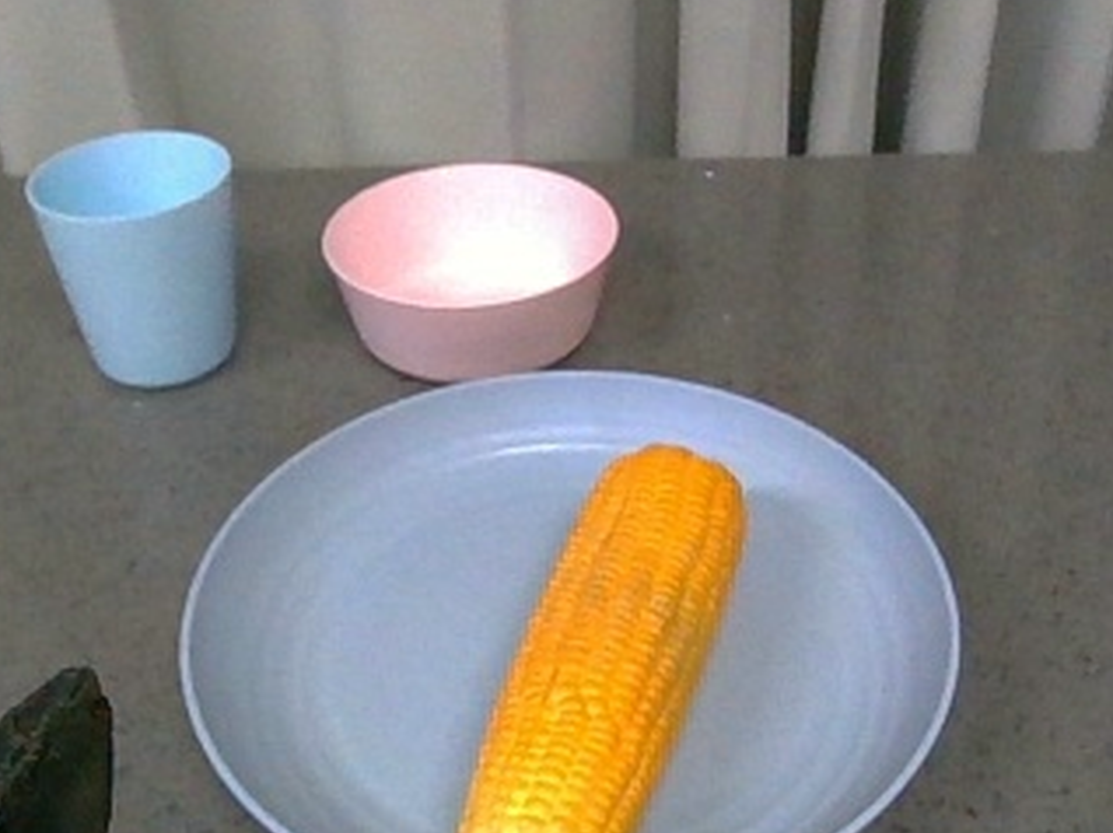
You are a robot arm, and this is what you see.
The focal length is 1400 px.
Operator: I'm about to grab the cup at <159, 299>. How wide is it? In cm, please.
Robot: 6.4 centimetres wide.
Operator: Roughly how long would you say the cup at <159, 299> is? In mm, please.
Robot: Maybe 101 millimetres.
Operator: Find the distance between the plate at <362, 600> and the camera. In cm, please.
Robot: 43.5 centimetres.
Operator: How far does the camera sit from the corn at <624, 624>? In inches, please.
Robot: 14.5 inches or so.
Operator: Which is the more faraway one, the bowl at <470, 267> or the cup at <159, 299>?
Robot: The bowl.
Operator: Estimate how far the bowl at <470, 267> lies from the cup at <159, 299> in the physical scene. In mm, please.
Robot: About 138 millimetres apart.
